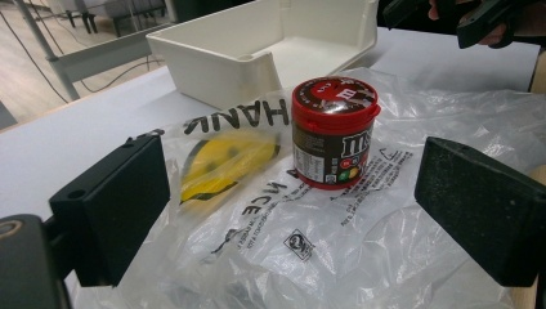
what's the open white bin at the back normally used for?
Holding or storing items

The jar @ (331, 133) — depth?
About 19.8 cm

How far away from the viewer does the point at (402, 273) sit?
About 12.3 cm

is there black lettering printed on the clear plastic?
Yes, there is black lettering on the clear plastic.

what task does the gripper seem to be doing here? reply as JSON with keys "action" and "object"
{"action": "pick up", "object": "candy container with red lid"}

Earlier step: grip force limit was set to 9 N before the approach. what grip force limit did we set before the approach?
The grip force limit was set to 9 N.

